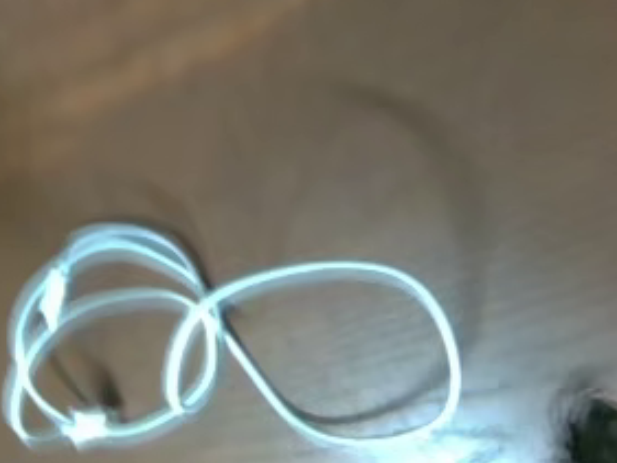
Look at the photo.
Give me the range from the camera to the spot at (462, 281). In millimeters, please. Close to 276 millimeters.
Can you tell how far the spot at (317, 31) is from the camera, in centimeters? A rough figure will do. It's 28 centimeters away.
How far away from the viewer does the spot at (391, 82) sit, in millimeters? Depth: 274 millimeters.
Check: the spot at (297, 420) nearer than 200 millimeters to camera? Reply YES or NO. NO
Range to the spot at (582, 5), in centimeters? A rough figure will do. Around 25 centimeters.
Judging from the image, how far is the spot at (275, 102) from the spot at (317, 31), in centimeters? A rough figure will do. Somewhere around 3 centimeters.
